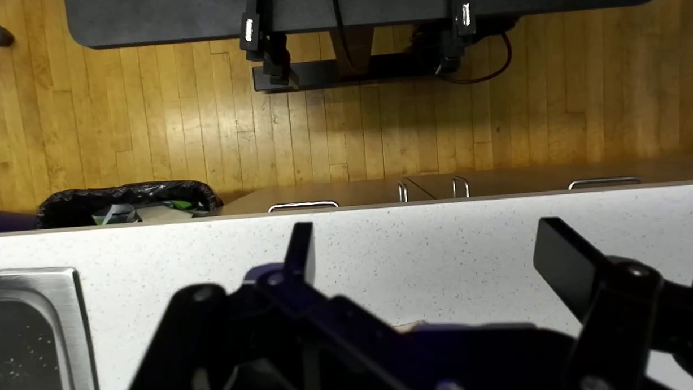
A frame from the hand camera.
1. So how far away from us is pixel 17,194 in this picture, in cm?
146 centimetres
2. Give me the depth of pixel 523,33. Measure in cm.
136 centimetres
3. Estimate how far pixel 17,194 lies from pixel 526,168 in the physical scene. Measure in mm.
1764 millimetres
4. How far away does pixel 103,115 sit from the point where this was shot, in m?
1.43 metres
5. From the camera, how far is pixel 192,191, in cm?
95 centimetres
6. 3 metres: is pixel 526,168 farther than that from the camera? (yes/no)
no
